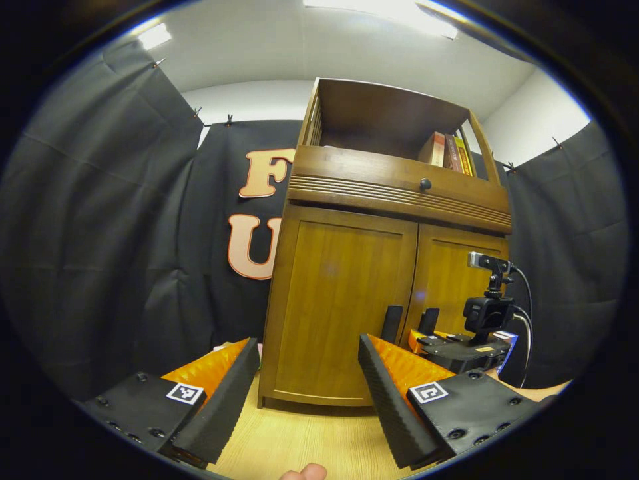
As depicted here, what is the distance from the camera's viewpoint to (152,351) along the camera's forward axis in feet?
2.009

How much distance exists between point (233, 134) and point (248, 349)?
4.333ft

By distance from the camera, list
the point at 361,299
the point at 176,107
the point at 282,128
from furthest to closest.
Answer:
1. the point at 282,128
2. the point at 176,107
3. the point at 361,299

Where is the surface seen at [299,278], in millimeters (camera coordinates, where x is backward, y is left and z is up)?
(-406, 38, -85)

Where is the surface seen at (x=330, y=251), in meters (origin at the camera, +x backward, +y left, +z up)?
(-0.415, -0.022, -0.026)

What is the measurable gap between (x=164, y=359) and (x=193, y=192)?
0.980m

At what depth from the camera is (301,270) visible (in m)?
0.409

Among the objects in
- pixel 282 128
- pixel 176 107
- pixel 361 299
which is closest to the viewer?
pixel 361 299

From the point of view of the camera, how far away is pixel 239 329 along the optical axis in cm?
93.0

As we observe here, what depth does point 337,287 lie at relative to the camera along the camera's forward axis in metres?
0.404

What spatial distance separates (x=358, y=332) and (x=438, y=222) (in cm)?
31.2

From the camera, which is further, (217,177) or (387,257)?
(217,177)

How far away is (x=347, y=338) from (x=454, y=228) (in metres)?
0.355

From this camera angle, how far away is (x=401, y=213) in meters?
0.412

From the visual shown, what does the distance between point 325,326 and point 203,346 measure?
2.983 ft

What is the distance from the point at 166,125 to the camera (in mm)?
693

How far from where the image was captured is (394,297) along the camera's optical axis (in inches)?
15.67

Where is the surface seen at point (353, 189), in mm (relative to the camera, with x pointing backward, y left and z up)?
(-422, -70, 117)

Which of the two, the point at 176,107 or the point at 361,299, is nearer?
the point at 361,299

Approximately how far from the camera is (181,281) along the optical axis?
0.860 m

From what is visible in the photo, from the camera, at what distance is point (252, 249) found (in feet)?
3.029

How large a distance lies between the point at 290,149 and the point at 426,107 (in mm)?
701
